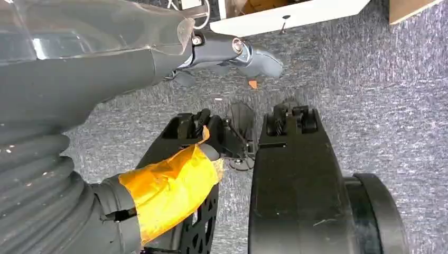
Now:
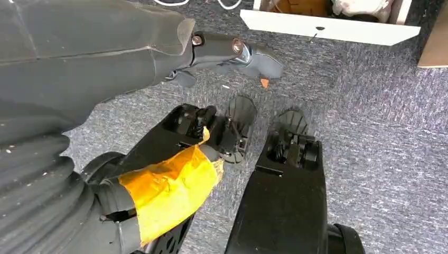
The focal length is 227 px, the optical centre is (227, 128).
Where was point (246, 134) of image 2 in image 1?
[251, 137]
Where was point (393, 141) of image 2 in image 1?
[394, 100]
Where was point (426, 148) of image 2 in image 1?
[428, 97]
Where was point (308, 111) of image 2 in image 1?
[303, 97]
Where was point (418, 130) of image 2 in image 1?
[414, 82]
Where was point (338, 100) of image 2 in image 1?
[327, 78]
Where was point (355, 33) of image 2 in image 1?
[320, 11]
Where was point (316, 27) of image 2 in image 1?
[283, 17]
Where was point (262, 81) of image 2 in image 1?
[250, 83]
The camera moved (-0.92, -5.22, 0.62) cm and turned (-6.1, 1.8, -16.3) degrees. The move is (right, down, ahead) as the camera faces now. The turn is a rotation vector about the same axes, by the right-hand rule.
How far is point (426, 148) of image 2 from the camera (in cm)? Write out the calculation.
Match in image 1: (428, 97)
Lens distortion: small
Without the rotation = (428, 97) rotated by (6.1, -1.8, 16.3) degrees = (421, 130)
Disparity in y = 130 - 148 = -18 px
Pixels from centre = 130 - 128 = 2 px
Depth = (focal length * move down - pixels from centre * move ahead) / disparity = (227 * (-5.22) - 2 * 0.62) / (-18) = (-1184.94 - 1.24) / (-18) = -1186.18 / (-18) = 65.9 cm
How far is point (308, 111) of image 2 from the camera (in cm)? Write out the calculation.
Match in image 1: (303, 97)
Lens distortion: small
Without the rotation = (303, 97) rotated by (6.1, -1.8, 16.3) degrees = (305, 95)
Disparity in y = 95 - 111 = -16 px
Pixels from centre = 95 - 128 = -33 px
Depth = (focal length * move down - pixels from centre * move ahead) / disparity = (227 * (-5.22) - (-33) * 0.62) / (-16) = (-1184.94 - (-20.46)) / (-16) = -1164.48 / (-16) = 72.8 cm
